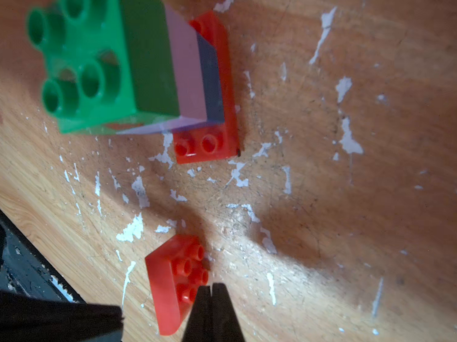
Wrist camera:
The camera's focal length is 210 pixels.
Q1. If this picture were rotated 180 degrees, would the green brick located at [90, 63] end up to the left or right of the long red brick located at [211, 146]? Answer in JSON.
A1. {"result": "right"}

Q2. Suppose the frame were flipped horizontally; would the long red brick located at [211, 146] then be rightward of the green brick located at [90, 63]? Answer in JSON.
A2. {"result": "no"}

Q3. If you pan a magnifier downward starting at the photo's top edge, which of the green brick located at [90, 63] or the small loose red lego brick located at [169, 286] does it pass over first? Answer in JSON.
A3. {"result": "the green brick"}

